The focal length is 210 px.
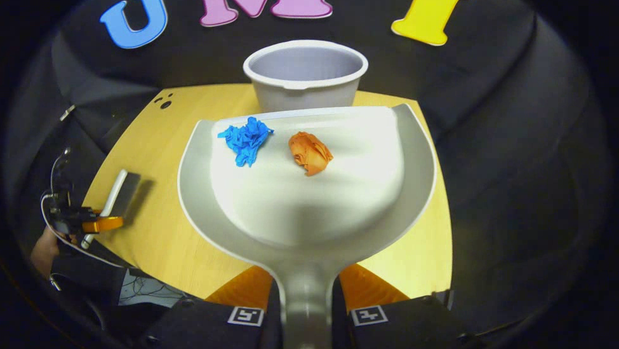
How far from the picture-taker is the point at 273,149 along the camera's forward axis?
0.620 feet

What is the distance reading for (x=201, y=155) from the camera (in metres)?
0.177

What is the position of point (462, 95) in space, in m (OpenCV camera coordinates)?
(0.503, -0.285, 0.475)

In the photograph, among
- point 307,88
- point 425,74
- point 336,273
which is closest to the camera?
point 336,273

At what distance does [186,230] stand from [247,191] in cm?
26.5

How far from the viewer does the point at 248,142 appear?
18.7 cm

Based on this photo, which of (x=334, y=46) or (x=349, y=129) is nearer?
(x=349, y=129)

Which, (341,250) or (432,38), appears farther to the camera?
(432,38)

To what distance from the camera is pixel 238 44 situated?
16.53 inches

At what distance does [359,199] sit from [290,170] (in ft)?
0.216

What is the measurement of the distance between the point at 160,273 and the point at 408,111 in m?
0.499

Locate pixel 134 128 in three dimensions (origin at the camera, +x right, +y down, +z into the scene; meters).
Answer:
(-0.577, -0.168, 0.465)

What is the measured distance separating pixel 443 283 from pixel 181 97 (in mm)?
910

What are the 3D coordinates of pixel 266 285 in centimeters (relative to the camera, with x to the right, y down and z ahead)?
(-2.4, 7.3, 9.9)

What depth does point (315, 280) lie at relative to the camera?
106 millimetres

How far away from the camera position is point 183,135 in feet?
1.479

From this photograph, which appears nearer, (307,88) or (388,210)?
(388,210)

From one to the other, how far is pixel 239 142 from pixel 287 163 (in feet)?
0.179

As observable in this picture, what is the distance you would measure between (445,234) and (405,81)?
48.1 centimetres

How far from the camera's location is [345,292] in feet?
0.300

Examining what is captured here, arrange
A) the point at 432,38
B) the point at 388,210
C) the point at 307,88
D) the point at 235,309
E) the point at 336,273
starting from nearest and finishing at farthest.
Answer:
the point at 235,309 < the point at 336,273 < the point at 388,210 < the point at 307,88 < the point at 432,38

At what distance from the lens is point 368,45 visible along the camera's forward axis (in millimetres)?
399

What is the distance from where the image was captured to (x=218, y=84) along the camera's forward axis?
1.889 feet
